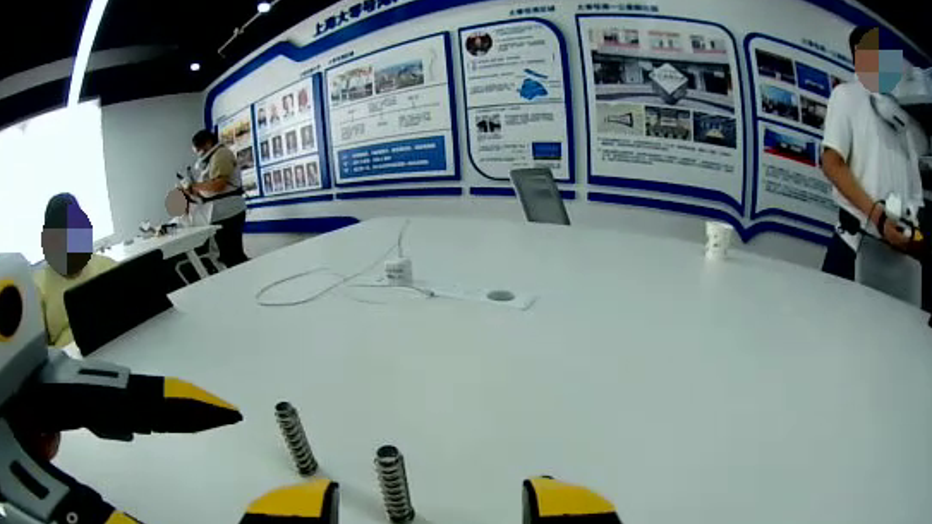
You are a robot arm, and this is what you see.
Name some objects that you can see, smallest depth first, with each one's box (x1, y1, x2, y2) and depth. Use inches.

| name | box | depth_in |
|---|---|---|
| metal spring | [275, 402, 318, 476] | 8.2 |
| white power adapter | [384, 258, 414, 287] | 21.8 |
| white paper cup | [705, 222, 735, 259] | 23.6 |
| black mesh chair | [510, 167, 570, 225] | 52.6 |
| blue white display board | [577, 15, 745, 210] | 55.3 |
| blue white display board | [458, 19, 573, 182] | 71.3 |
| blue white display board | [326, 34, 458, 186] | 91.9 |
| blue white display board | [254, 74, 330, 198] | 113.9 |
| blue white display board | [216, 105, 257, 196] | 131.6 |

